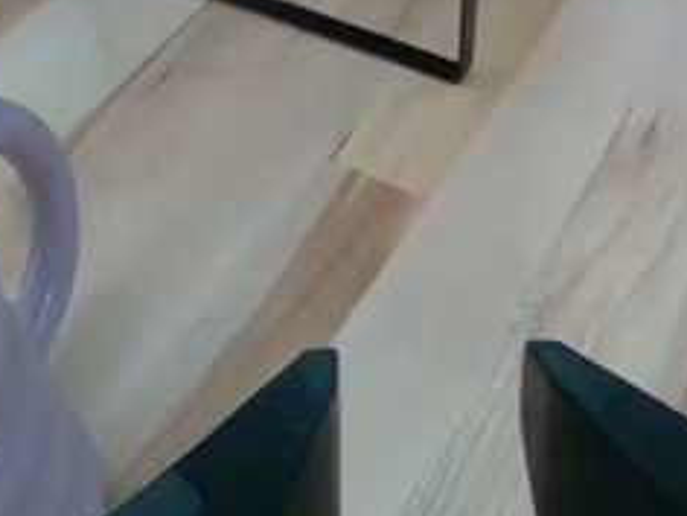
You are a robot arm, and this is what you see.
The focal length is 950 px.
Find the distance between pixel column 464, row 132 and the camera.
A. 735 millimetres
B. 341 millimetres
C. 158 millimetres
B. 341 millimetres

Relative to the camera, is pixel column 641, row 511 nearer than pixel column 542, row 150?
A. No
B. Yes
B. Yes

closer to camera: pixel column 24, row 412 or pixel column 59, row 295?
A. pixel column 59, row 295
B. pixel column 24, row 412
B. pixel column 24, row 412

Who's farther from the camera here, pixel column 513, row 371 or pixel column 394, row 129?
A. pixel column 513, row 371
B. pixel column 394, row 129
B. pixel column 394, row 129

